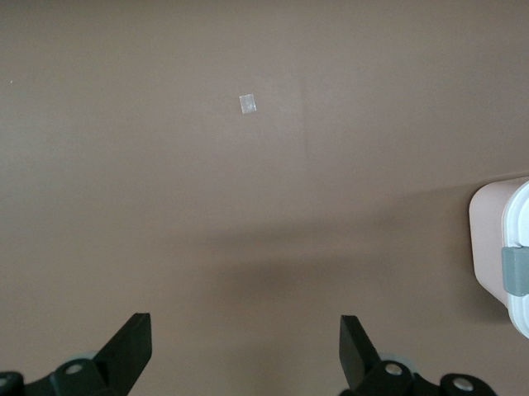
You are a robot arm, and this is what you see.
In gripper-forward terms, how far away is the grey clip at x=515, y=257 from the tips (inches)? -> It's 9.2 in.
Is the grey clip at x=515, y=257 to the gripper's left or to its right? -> It's right for the grey clip at x=515, y=257.
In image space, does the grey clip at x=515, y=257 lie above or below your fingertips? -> The grey clip at x=515, y=257 appears above the fingertips in the photo.
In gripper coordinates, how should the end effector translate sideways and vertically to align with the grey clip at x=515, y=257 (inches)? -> Go 12.7 in to the right and 1.1 in down.
